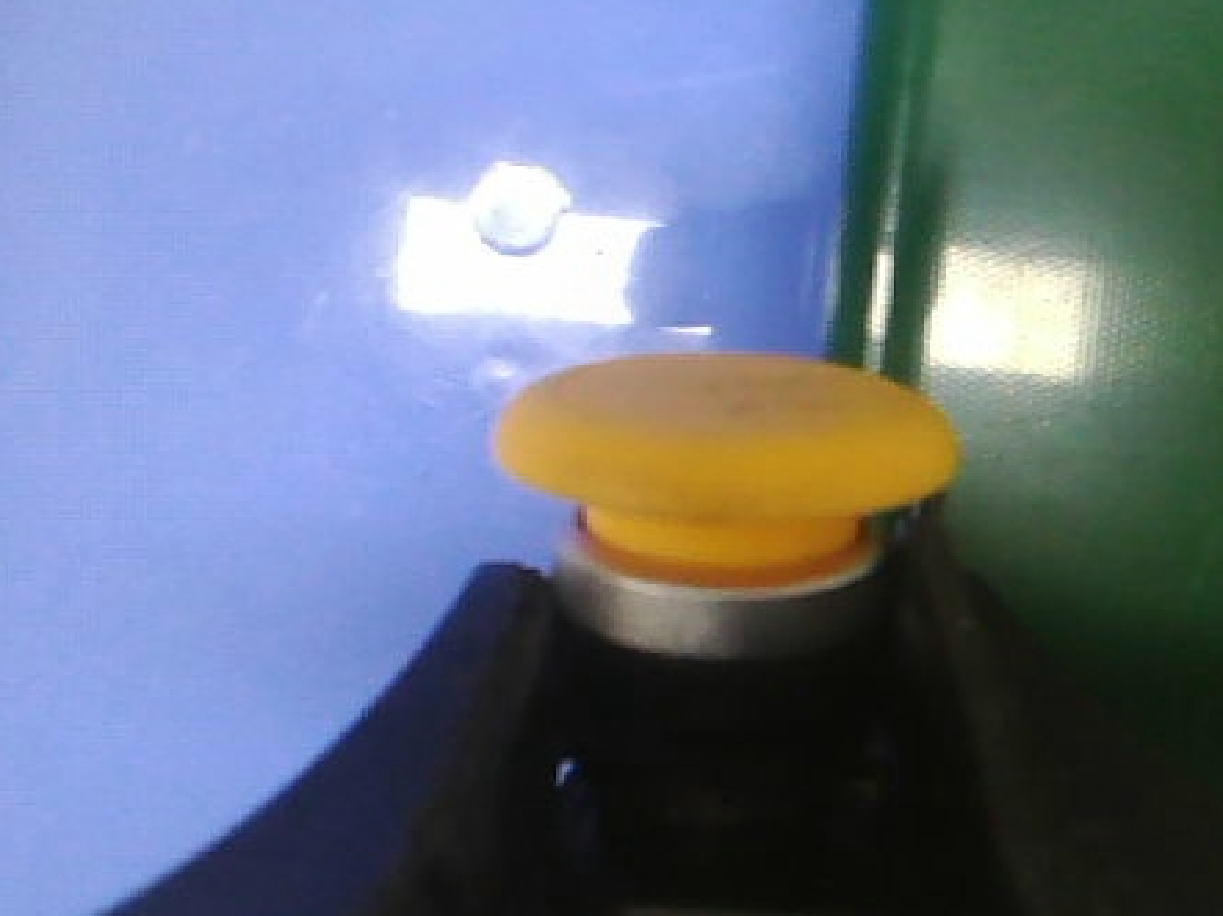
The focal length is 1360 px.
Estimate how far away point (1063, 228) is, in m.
0.16
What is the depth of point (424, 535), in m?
0.23
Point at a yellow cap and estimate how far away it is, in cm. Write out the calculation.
Location: (712, 466)
Opposite edges: (507, 469), (955, 469)
Apparent size = 955 - 507 = 448 px
True size: about 3.9 cm
Depth = focal length * true size / apparent size = 1360 * 3.9 / 448 = 11.8 cm
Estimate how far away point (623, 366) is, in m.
0.13
